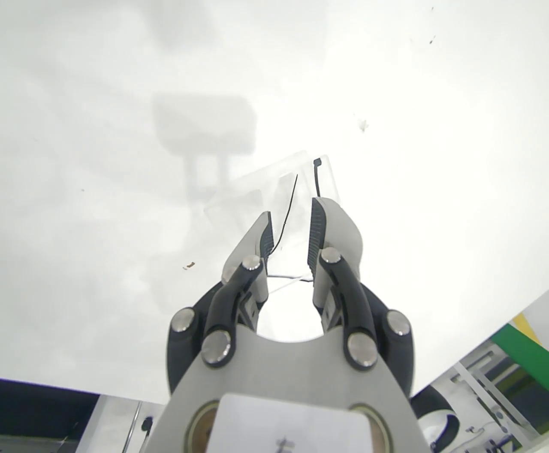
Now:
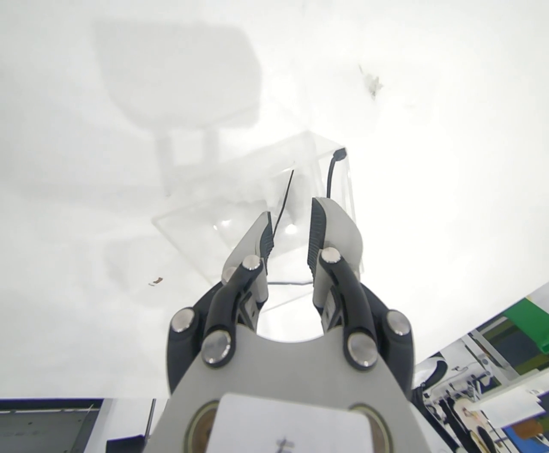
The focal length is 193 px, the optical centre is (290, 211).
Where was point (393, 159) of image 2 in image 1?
[379, 176]
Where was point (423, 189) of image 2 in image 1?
[406, 202]
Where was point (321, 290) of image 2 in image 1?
on the gripper
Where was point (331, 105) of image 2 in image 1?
[334, 135]
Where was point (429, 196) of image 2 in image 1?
[411, 208]
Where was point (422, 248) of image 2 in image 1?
[411, 256]
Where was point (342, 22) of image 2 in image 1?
[341, 87]
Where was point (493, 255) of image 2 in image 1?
[477, 269]
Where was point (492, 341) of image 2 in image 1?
[507, 394]
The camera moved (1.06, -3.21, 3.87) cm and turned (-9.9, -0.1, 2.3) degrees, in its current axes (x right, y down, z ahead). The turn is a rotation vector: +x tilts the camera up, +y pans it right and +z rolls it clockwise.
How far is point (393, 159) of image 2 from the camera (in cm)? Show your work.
Same point in image 1: (379, 176)
Lens distortion: small
Corrected for the turn = (379, 176) rotated by (9.9, 0.1, -2.3) degrees = (382, 136)
Disparity in y = 136 − 159 = -23 px
Pixels from centre = 136 − 211 = -75 px
Depth = (focal length × move down − pixels from centre × move ahead) / disparity = (193 × (-3.21) − (-75) × 3.87) / (-23) = (-619.53 − (-290.25)) / (-23) = -329.28 / (-23) = 14.3 cm
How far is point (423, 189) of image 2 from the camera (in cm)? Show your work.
Same point in image 1: (406, 202)
Lens distortion: small
Corrected for the turn = (406, 202) rotated by (9.9, 0.1, -2.3) degrees = (408, 163)
Disparity in y = 163 − 189 = -26 px
Pixels from centre = 163 − 211 = -48 px
Depth = (focal length × move down − pixels from centre × move ahead) / disparity = (193 × (-3.21) − (-48) × 3.87) / (-26) = (-619.53 − (-185.76)) / (-26) = -433.77 / (-26) = 16.7 cm
